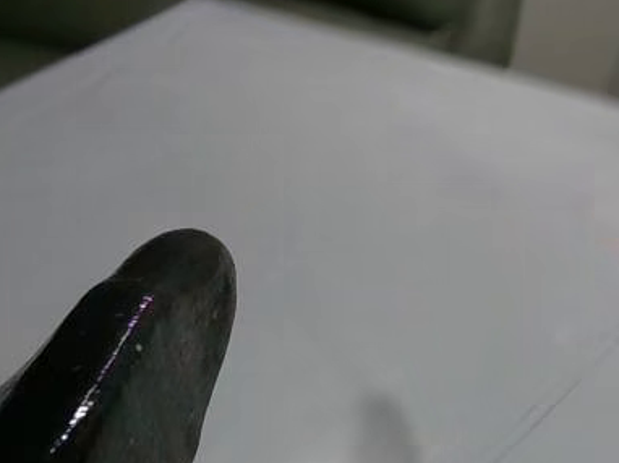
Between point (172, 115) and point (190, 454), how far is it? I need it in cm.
35.8
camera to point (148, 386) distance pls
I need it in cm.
7.3
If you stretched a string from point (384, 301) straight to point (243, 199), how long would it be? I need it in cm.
9.9
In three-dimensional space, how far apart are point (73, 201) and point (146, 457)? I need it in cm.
24.8
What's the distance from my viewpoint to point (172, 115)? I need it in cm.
42.5
